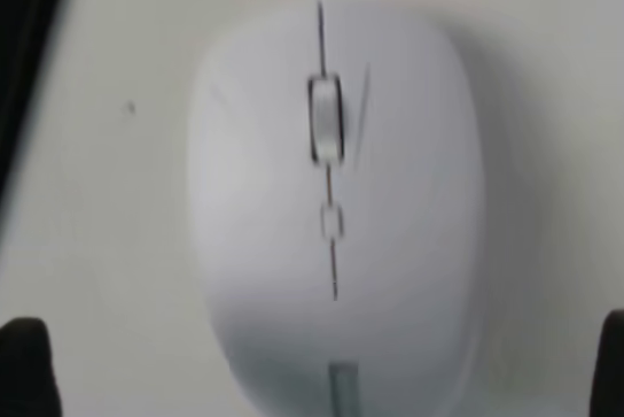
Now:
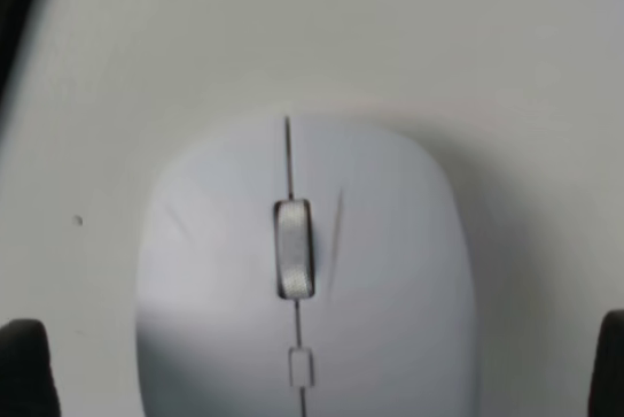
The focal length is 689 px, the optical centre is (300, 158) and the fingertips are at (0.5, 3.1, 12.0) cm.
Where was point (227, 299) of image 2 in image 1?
[264, 163]
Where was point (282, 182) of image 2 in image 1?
[315, 59]
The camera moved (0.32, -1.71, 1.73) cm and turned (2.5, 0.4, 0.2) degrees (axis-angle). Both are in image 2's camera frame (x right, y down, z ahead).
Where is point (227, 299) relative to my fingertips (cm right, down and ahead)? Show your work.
In image 1: (264, 163)
Lens distortion: small
Without the rotation = (264, 163) rotated by (-2.5, -0.4, -0.2) degrees = (259, 193)
Disparity in y = 193 - 299 = -106 px
Pixels from centre = 193 - 158 = 35 px
Depth = (focal length * move down - pixels from centre * move ahead) / disparity = (689 * (-1.71) - 35 * 1.73) / (-106) = (-1178.19 - 60.55) / (-106) = -1238.74 / (-106) = 11.7 cm
Right of the camera = (x - centre x) * depth / focal length = (227 - 300) * 11.7 / 689 = -1.2 cm
Down from the camera = (y - centre y) * depth / focal length = (299 - 158) * 11.7 / 689 = 2.4 cm
From the fingertips = (right, down, depth) - fingertips = (-1.2, 2.4, 11.7) - (0.5, 3.1, 12.0) = (-1.7, -0.7, -0.3) cm
Between the fingers? yes
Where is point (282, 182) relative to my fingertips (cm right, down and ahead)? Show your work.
In image 1: (315, 59)
Lens distortion: small
Without the rotation = (315, 59) rotated by (-2.5, -0.4, -0.2) degrees = (310, 89)
Disparity in y = 89 - 182 = -93 px
Pixels from centre = 89 - 158 = -69 px
Depth = (focal length * move down - pixels from centre * move ahead) / disparity = (689 * (-1.71) - (-69) * 1.73) / (-93) = (-1178.19 - (-119.37)) / (-93) = -1058.82 / (-93) = 11.4 cm
Right of the camera = (x - centre x) * depth / focal length = (282 - 300) * 11.4 / 689 = -0.3 cm
Down from the camera = (y - centre y) * depth / focal length = (182 - 158) * 11.4 / 689 = 0.4 cm
From the fingertips = (right, down, depth) - fingertips = (-0.3, 0.4, 11.4) - (0.5, 3.1, 12.0) = (-0.8, -2.7, -0.6) cm
Between the fingers? no
